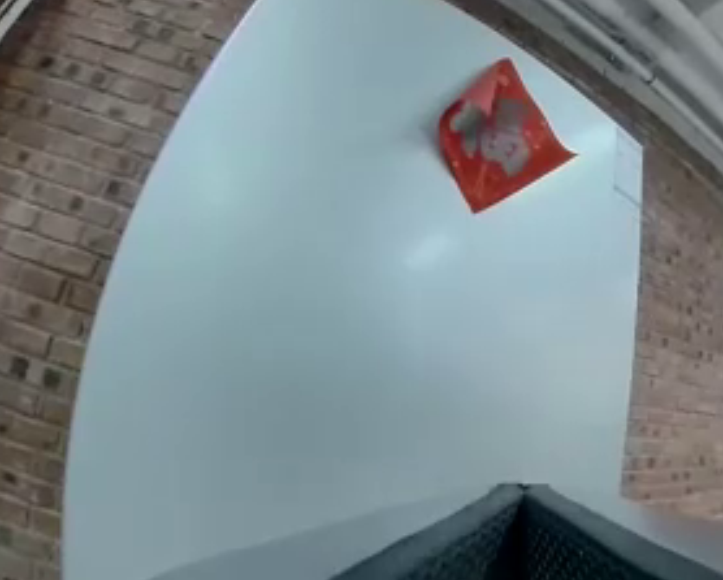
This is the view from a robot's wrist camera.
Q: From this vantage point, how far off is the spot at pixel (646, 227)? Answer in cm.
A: 124.0 cm or so.
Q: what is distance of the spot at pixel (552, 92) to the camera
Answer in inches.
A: Close to 15.9 in.
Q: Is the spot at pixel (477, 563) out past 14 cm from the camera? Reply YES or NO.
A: NO
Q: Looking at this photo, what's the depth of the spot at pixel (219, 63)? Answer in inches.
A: 12.5 in, roughly.
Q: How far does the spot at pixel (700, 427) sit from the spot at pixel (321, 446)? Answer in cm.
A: I get 169.7 cm.
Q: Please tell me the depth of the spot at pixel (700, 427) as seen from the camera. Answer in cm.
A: I'd say 115.7 cm.
